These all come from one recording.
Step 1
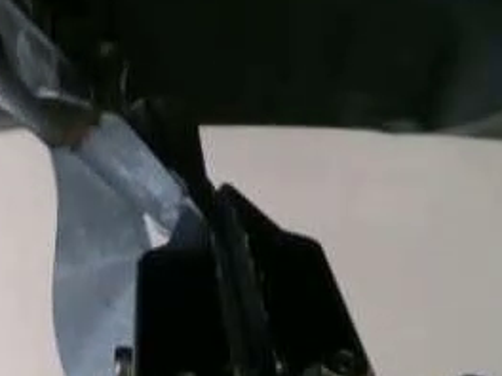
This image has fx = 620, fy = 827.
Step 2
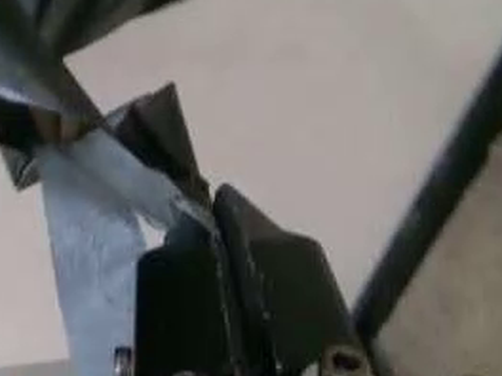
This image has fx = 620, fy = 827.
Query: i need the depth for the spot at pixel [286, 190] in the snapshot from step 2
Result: About 60.6 centimeters
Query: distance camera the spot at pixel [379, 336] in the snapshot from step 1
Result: About 51.3 centimeters
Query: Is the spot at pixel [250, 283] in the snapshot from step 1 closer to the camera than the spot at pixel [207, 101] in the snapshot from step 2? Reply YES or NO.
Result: YES
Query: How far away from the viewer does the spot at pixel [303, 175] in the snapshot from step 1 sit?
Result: About 38.0 centimeters
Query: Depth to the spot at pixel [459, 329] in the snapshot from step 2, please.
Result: About 69.6 centimeters
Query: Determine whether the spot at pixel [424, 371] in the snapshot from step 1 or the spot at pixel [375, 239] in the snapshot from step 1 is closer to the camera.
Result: The spot at pixel [375, 239] in the snapshot from step 1
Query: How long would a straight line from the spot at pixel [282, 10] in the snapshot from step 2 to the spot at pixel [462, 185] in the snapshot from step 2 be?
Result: About 29.1 centimeters
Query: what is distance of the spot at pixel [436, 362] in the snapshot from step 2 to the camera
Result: About 72.8 centimeters
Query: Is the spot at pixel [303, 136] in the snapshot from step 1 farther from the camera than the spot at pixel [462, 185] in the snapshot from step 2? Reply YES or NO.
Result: NO
